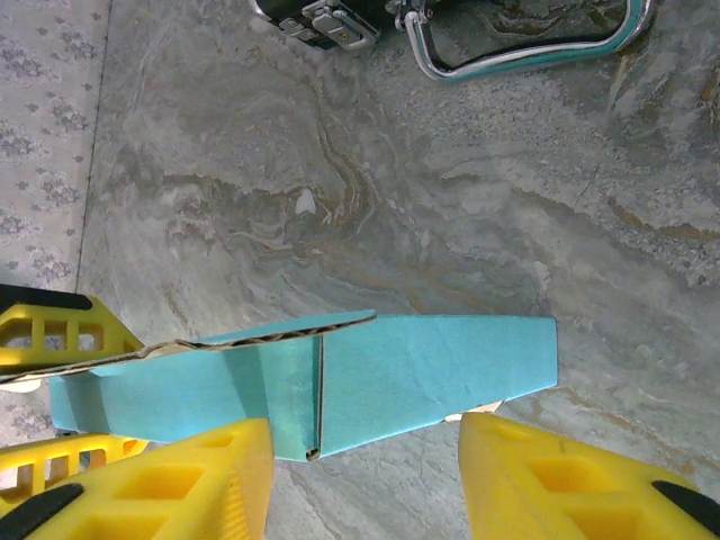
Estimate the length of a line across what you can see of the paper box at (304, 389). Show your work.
True size: about 19.7 cm
Edge pixels: (76, 430), (556, 344)
Size in pixels = sqrt((556 - 76)^2 + (430 - 344)^2) = 488 px
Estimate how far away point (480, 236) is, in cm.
20.8
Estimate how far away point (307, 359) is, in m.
0.11
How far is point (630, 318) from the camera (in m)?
0.16
